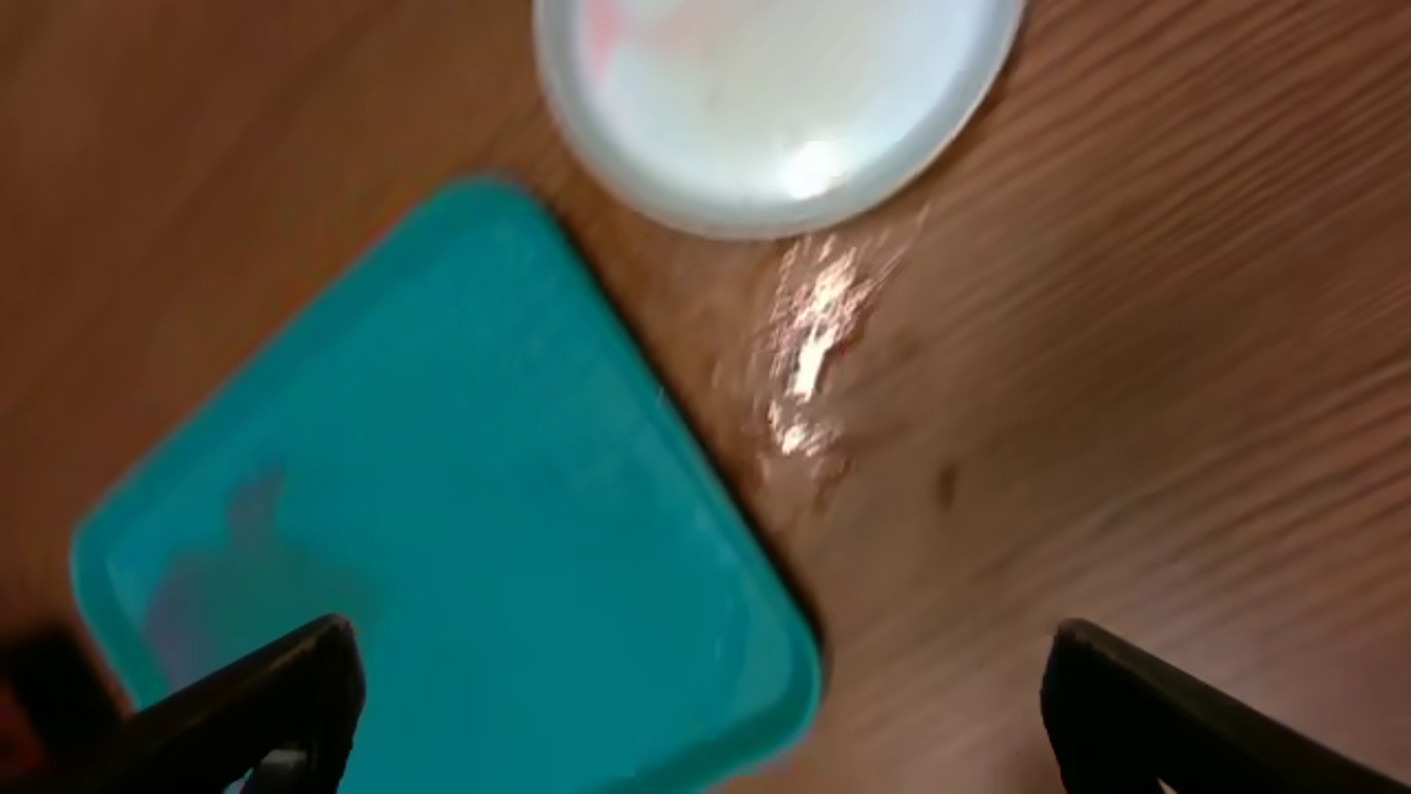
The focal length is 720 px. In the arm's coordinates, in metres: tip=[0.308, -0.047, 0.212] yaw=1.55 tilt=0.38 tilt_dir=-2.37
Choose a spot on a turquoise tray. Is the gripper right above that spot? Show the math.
Turquoise tray: at (437, 477)
Spot straight below the gripper: (843, 395)
Offset right in the image ≈ -0.204 m
Offset up in the image ≈ -0.053 m
Image right, in the arm's axes = (cos(yaw), sin(yaw)) = (cos(1.55), sin(1.55)) = (0.021, 1.000)
Image up, in the arm's axes = (-sin(yaw), cos(yaw)) = (-1.000, 0.021)
Move = offset right × image right + offset up × image up = -0.204 × (0.021, 1.000) + (-0.053) × (-1.000, 0.021) = (0.049, -0.205) m
New position = tip + move = (0.308, -0.047) + (0.049, -0.205) = (0.357, -0.252) m
Length of the move = √(0.049² + (-0.205)²) = 0.211 m
Lined up (within 0.02 m)? 0.211 ≥ 0.02, so no
